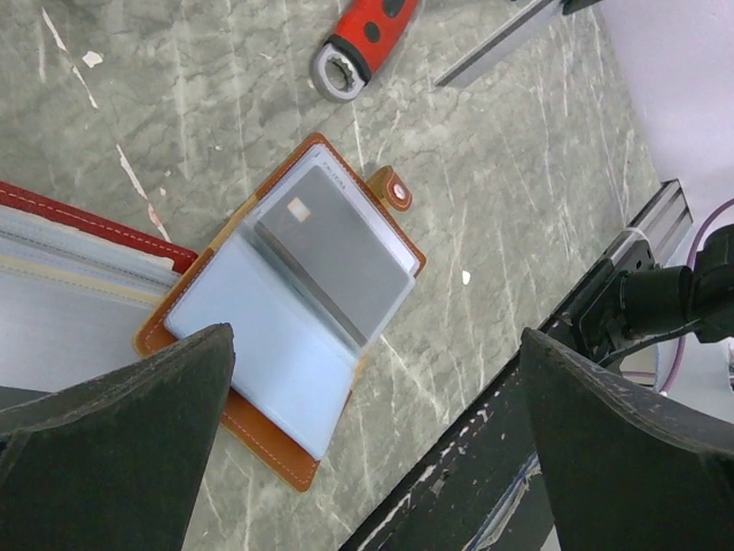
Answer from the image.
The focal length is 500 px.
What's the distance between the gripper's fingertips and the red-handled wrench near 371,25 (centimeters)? 23.0 centimeters away.
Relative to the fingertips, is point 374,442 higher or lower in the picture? In the picture, point 374,442 appears lower than the fingertips.
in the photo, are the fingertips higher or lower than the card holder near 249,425 The fingertips are higher in the photo.
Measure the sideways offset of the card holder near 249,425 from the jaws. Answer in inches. 2.1 inches left.
